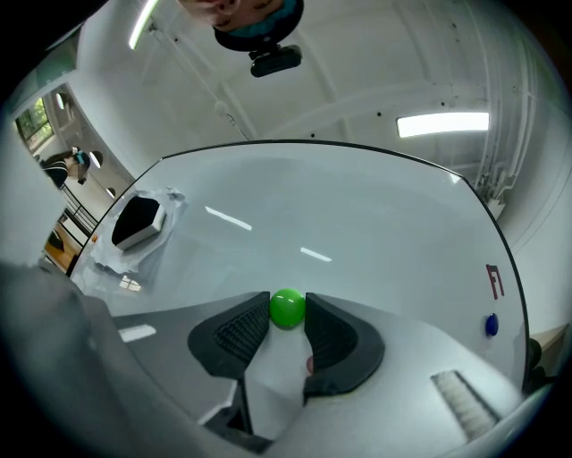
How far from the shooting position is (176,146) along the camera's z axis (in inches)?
69.08

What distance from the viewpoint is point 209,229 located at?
162 millimetres

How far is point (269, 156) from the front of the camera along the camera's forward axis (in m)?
0.276

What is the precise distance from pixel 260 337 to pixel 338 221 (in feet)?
0.459

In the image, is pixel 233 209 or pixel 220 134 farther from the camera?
pixel 220 134

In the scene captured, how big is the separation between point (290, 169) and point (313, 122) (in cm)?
223.4

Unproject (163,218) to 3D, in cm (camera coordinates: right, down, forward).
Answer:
(-21.1, -1.4, 17.9)

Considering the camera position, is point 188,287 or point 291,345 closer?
point 291,345

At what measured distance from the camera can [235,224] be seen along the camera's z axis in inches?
6.40

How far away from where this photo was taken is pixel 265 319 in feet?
0.309

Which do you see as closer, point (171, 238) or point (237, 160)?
point (171, 238)

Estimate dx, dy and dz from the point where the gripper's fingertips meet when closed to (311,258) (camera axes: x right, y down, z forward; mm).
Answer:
(30, -22, 22)

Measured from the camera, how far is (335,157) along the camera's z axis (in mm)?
255

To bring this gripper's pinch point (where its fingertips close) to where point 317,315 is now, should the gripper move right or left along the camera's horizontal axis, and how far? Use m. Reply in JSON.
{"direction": "right", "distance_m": 0.027}

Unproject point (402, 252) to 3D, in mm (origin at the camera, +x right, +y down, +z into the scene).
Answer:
(126, 28, 121)

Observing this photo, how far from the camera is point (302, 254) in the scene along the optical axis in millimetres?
132

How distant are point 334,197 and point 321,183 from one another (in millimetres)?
35

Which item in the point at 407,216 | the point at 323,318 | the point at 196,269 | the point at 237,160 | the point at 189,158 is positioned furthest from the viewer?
the point at 189,158

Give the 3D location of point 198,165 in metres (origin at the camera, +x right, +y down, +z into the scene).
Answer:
(-0.240, -0.167, 0.306)

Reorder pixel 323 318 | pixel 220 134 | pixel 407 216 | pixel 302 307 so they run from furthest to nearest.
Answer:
pixel 220 134 > pixel 407 216 > pixel 302 307 > pixel 323 318

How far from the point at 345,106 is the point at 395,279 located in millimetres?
2369

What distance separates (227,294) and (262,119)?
265.6cm

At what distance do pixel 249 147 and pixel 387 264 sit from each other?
1.296 ft

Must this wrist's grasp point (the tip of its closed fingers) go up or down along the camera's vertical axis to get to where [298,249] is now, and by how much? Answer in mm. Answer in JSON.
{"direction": "up", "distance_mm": 30}

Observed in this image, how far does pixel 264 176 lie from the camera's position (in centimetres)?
22.5

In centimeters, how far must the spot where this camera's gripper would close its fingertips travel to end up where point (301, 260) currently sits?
3.6

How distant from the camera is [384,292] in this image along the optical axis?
10.1 centimetres
